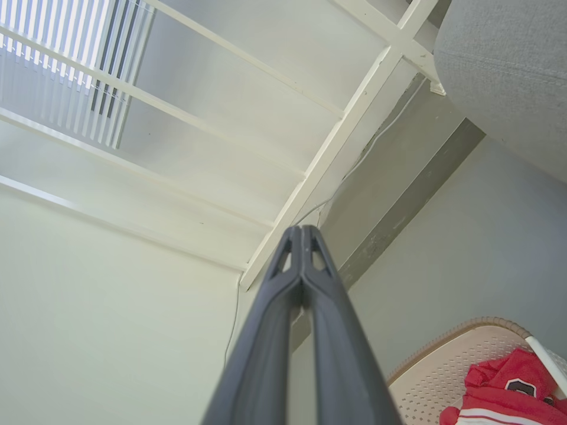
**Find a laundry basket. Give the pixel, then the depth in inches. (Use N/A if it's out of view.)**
(445,366), 15 in

